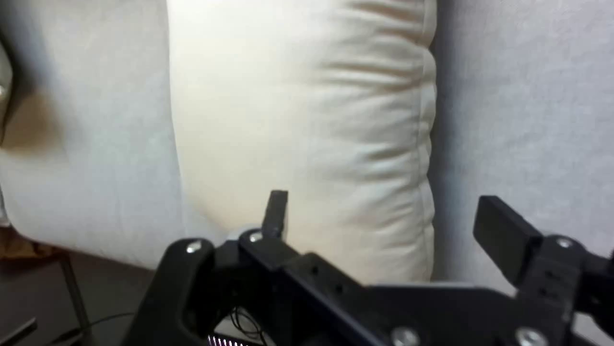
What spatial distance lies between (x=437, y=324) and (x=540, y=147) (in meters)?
0.211

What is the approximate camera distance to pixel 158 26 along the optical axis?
0.427 metres

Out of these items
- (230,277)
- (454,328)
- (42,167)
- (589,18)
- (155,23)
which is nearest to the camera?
(454,328)

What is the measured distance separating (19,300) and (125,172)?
124.1cm

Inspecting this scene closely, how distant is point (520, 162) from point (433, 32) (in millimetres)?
109

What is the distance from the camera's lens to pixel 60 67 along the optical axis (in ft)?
1.660

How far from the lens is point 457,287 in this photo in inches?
3.81

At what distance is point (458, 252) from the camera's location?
287 mm

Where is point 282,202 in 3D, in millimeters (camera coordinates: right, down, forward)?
(-11, 12, 143)

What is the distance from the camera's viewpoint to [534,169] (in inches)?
9.71

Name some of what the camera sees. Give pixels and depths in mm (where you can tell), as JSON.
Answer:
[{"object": "armrest", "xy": [527, 119], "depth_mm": 239}, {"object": "couch", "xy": [105, 168], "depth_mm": 538}, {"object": "pillow", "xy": [304, 134]}]

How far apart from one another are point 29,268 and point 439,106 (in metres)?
1.649

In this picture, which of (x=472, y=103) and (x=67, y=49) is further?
(x=67, y=49)

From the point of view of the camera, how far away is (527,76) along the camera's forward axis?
0.230 metres

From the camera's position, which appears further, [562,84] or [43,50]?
[43,50]

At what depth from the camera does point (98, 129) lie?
516mm

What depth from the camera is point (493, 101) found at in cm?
24.3

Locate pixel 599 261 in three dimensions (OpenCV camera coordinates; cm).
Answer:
(9.4, 2.8, 11.4)
